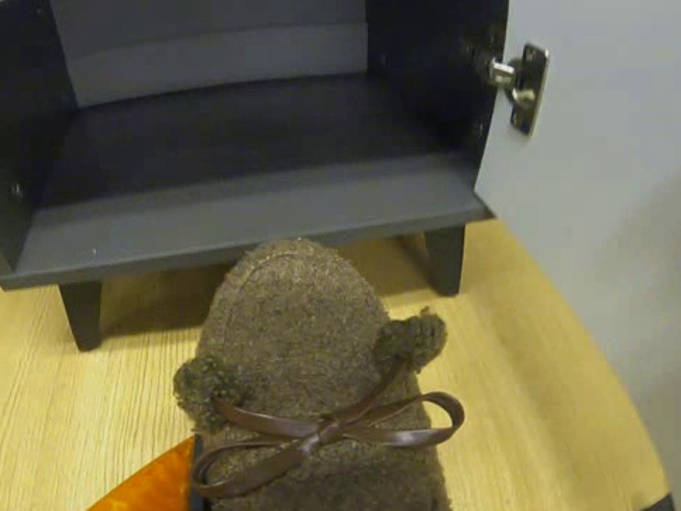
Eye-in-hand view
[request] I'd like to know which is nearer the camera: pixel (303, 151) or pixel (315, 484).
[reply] pixel (315, 484)
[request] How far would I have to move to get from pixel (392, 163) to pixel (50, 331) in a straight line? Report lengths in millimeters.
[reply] 347 millimetres
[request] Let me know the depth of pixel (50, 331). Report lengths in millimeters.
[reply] 359 millimetres
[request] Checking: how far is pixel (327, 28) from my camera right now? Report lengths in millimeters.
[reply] 456 millimetres
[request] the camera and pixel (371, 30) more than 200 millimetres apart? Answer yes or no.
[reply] yes
